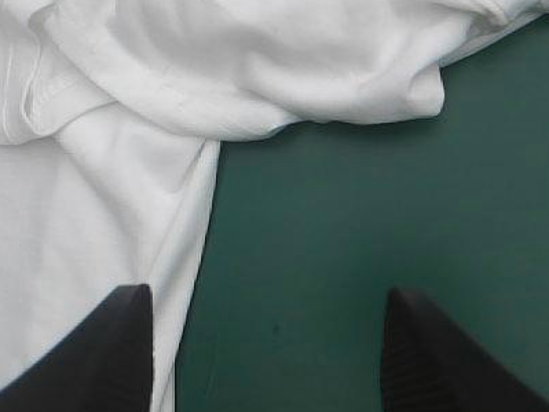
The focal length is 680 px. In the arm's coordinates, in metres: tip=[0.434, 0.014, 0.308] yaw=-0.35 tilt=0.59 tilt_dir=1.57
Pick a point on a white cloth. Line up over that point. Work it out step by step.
White cloth: at (33, 91)
Going straight down, the gripper lands at: (359, 303)
Offset right in the image ≈ -0.183 m
Offset up in the image ≈ 0.114 m
Image right, in the arm's axes = (cos(yaw), sin(yaw)) = (cos(-0.35), sin(-0.35)) = (0.939, -0.343)
Image up, in the arm's axes = (-sin(yaw), cos(yaw)) = (0.343, 0.939)
Move = offset right × image right + offset up × image up = -0.183 × (0.939, -0.343) + 0.114 × (0.343, 0.939) = (-0.133, 0.170) m
Target = tip + move = (0.434, 0.014) + (-0.133, 0.170) = (0.301, 0.184) m
Distance to move = √((-0.133)² + 0.170²) = 0.216 m
Already lined up (within 0.02 m)? 0.216 ≥ 0.02, so no
